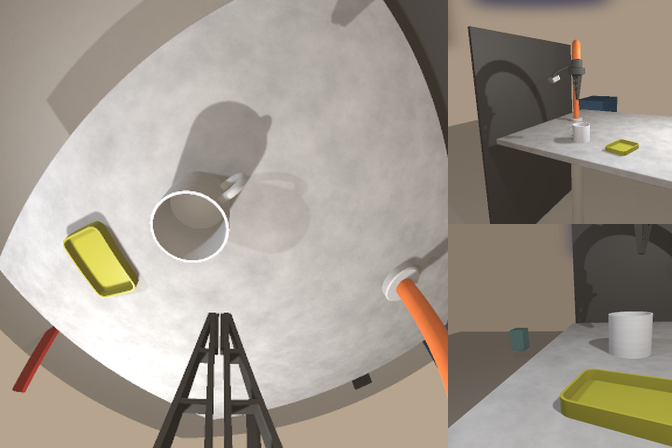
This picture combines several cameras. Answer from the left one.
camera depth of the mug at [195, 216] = 329 millimeters
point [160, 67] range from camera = 242 millimeters
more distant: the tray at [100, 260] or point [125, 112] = the tray at [100, 260]
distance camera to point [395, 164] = 282 millimeters
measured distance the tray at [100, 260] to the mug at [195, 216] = 201 millimeters
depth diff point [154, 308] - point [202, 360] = 311 millimeters
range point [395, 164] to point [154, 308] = 496 millimeters
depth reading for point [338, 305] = 408 millimeters
